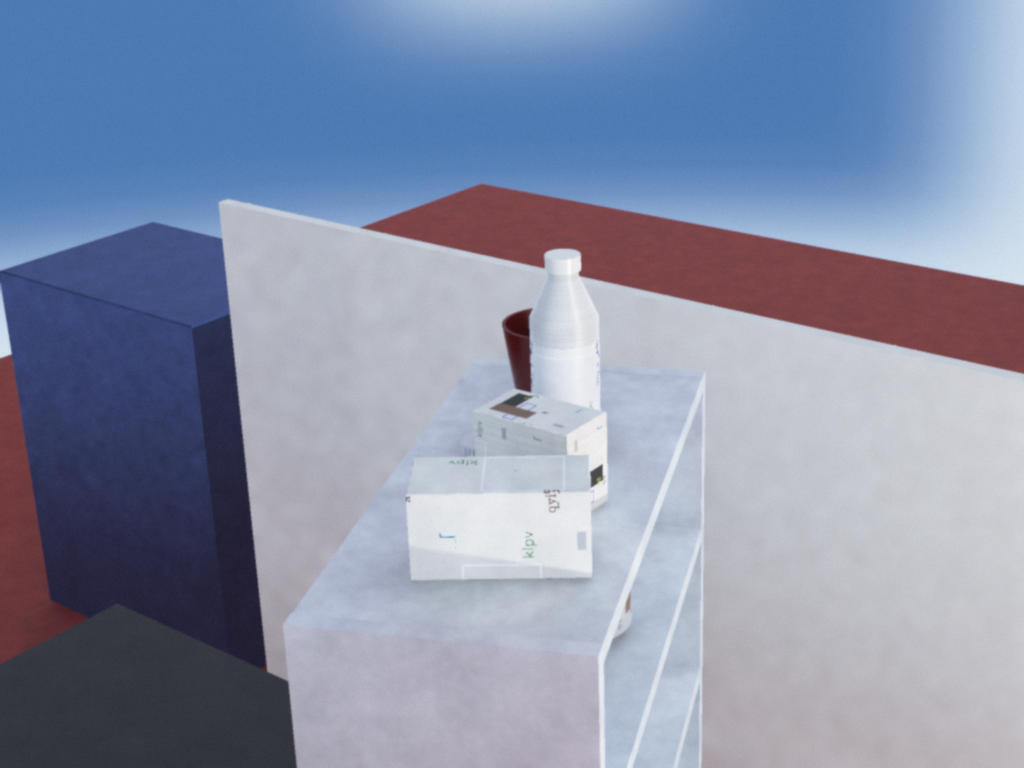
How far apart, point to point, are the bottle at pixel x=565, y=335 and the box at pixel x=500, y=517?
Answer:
0.21m
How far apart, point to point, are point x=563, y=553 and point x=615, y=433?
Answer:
0.27m
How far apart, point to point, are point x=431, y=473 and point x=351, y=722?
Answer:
0.19m
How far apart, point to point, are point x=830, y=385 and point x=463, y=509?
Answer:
0.87m
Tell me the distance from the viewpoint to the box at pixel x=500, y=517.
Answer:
1.24m
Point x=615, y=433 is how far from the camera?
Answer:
1.50m
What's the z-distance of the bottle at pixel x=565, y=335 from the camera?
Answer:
1.40m
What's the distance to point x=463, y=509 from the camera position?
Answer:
1.24m
